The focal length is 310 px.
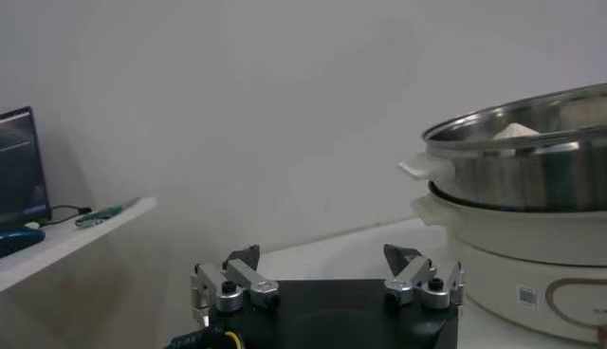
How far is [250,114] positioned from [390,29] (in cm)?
34.1

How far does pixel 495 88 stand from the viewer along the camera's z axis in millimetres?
654

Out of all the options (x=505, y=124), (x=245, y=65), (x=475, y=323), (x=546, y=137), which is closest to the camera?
(x=546, y=137)

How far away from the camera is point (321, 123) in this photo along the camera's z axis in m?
0.685

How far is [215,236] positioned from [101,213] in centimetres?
26.4

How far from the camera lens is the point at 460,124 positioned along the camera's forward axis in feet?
1.597

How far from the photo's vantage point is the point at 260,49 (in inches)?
25.78

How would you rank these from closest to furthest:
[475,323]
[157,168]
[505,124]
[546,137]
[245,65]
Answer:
[546,137], [475,323], [505,124], [245,65], [157,168]

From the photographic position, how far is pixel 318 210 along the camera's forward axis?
72.8cm

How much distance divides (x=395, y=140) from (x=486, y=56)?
9.87 inches

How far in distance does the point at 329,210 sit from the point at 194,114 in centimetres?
37.2

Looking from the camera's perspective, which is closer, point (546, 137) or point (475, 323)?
point (546, 137)

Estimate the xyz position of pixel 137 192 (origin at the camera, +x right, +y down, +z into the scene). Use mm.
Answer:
(-396, 36, 723)

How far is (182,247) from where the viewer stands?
753 mm

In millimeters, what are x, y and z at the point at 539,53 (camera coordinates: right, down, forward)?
(479, -255, 634)

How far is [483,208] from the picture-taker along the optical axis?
1.083ft

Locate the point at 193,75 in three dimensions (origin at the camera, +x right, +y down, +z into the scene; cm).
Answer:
(-24.5, -22.0, 66.9)

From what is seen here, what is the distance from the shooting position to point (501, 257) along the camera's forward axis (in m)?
0.341

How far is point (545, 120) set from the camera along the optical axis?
0.468 meters

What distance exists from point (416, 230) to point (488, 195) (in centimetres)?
34.4

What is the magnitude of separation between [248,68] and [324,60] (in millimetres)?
164

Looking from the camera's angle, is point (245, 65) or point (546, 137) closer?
point (546, 137)

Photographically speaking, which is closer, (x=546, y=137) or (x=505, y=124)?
(x=546, y=137)
